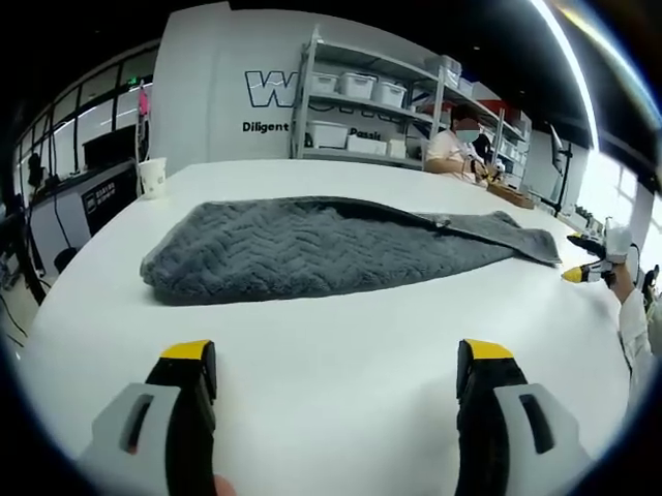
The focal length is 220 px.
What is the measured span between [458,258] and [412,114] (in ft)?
7.668

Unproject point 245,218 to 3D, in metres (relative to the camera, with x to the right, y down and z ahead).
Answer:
(-0.106, -0.034, 0.241)

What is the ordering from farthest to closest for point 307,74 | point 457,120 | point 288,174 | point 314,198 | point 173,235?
point 307,74
point 457,120
point 288,174
point 314,198
point 173,235

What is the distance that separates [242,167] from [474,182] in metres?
1.369

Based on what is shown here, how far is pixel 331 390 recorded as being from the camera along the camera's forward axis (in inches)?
4.17

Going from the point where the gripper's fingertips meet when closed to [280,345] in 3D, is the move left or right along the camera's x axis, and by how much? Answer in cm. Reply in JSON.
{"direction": "left", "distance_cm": 3.3}

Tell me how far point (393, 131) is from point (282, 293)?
120.95 inches

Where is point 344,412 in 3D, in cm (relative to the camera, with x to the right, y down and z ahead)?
(0.5, 9.0, 9.3)

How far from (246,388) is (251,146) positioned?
256.5cm

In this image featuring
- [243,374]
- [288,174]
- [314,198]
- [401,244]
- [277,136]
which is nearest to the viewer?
[243,374]

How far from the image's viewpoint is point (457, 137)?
1289 mm

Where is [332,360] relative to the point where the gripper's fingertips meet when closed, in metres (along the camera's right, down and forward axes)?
(0.001, 0.020, 0.000)

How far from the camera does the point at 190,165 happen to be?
2.316 ft

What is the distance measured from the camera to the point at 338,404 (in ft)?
0.321

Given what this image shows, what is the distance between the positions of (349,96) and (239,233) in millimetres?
2029

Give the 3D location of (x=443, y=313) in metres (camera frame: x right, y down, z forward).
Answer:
(0.095, 0.058, 0.169)

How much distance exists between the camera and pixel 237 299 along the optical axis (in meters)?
0.160

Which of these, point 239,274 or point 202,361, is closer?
point 202,361

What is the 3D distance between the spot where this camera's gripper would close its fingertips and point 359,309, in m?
0.049

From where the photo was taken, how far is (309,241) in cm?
22.7

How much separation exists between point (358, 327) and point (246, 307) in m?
0.086

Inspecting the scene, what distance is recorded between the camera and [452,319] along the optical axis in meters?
0.162

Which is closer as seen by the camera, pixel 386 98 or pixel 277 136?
pixel 386 98

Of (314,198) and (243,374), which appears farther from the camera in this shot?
(314,198)

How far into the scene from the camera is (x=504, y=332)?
0.146 meters

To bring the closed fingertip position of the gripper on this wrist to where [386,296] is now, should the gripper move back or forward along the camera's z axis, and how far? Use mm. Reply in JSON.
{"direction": "forward", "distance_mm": 62}

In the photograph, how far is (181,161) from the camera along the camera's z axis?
70.48 inches
